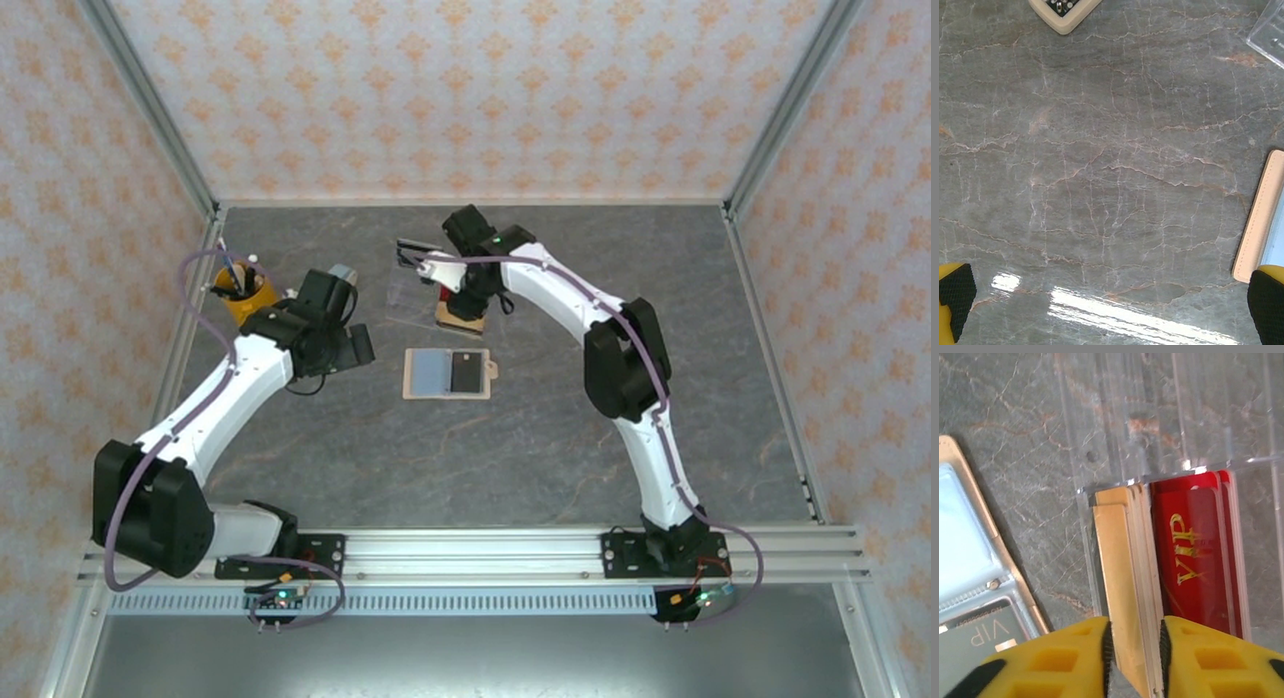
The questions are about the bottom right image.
Aligning the claw with the card holder at (x=946, y=533) in the tool frame takes 3.8 inches left and 0.2 inches up.
The sideways and vertical offset from the gripper's axis to the red VIP card at (x=1194, y=555) is 0.8 inches right and 0.6 inches up.
Compared with the jaws, the grey VIP card at (x=986, y=629) is off to the left.
Counting only the direction the gripper points, the card holder at (x=946, y=533) is ahead of the jaw tips by 2.3 inches.
